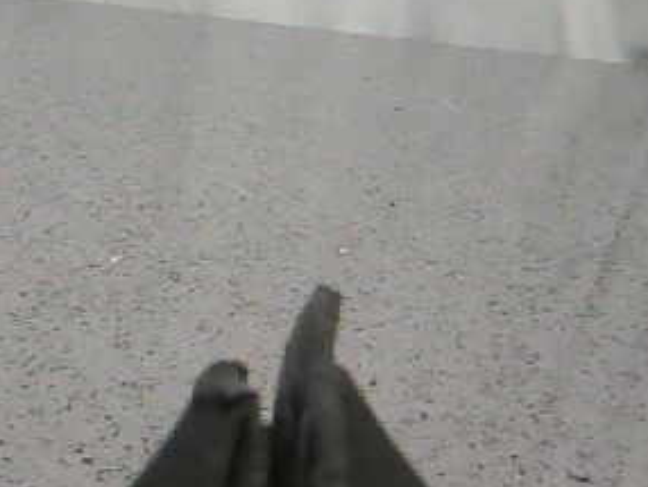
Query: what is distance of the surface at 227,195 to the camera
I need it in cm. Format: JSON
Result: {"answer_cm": 45.9}
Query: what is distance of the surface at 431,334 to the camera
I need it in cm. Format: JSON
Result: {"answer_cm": 36.7}
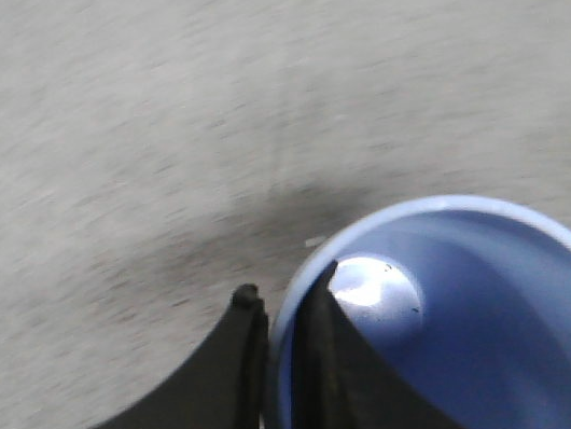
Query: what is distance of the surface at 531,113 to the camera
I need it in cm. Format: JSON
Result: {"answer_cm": 27.0}
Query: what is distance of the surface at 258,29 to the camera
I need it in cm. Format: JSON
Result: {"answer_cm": 28.1}
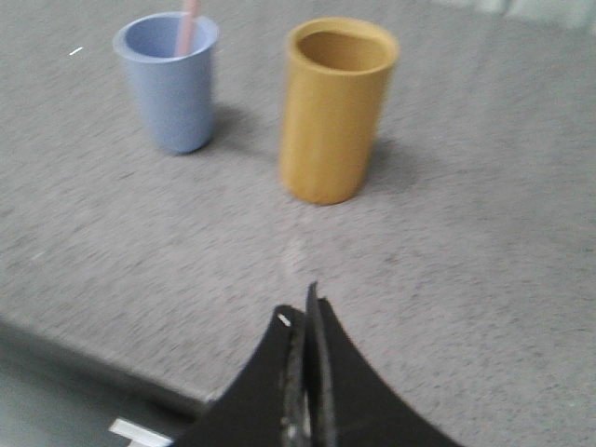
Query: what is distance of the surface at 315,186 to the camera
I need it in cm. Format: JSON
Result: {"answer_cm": 39.2}
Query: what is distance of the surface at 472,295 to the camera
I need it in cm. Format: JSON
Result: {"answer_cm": 35.4}
